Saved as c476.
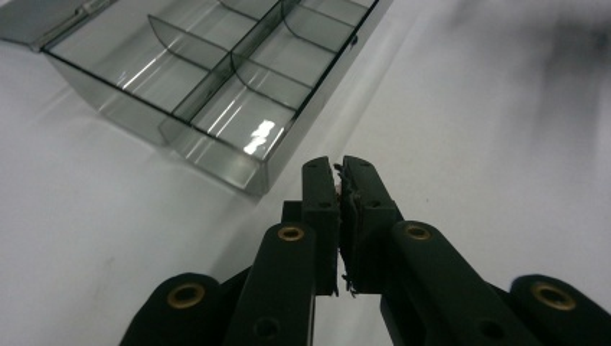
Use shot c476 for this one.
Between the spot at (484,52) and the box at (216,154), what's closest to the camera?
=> Going with the box at (216,154).
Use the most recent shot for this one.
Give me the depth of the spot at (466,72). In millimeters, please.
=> Close to 220 millimeters.
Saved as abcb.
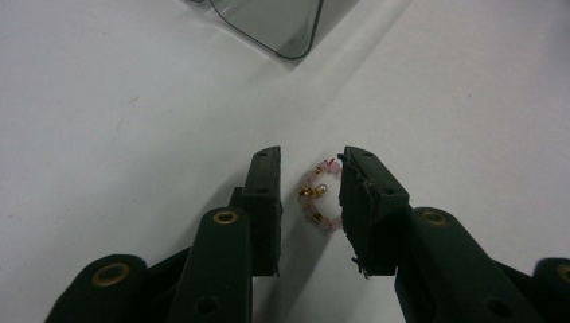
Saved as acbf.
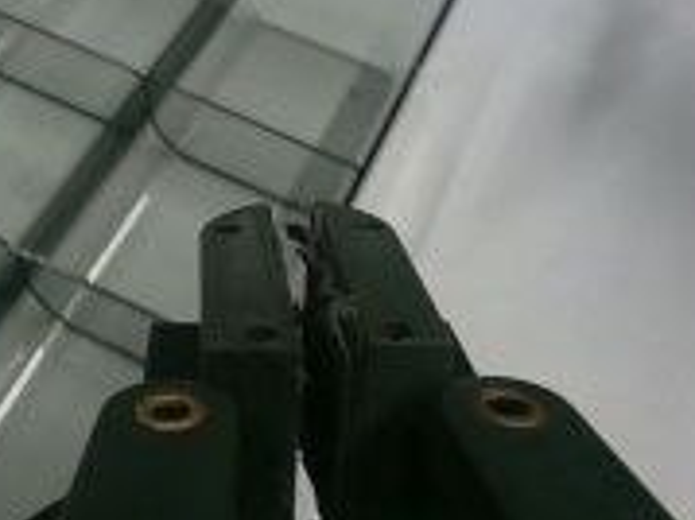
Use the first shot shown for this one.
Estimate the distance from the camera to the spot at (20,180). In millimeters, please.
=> Maybe 162 millimeters.
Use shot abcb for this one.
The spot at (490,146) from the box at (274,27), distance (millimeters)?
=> Estimated: 118 millimeters.
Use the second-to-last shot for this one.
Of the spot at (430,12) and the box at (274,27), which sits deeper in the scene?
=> The more distant is the spot at (430,12).
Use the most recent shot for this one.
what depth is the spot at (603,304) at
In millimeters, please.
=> I'd say 233 millimeters.
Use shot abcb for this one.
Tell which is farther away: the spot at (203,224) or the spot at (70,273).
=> Probably the spot at (70,273).
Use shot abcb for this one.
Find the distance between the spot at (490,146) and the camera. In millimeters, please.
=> Close to 141 millimeters.
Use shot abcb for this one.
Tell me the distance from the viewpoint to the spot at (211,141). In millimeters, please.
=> Depth: 127 millimeters.
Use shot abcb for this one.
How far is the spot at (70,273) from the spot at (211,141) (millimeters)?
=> Best guess: 69 millimeters.
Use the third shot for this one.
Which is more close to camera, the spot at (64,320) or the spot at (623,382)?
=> I'd say the spot at (64,320).
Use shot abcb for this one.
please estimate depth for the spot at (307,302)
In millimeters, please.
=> Maybe 105 millimeters.
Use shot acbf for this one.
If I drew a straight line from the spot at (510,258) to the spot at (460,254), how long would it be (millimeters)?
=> Estimated: 14 millimeters.
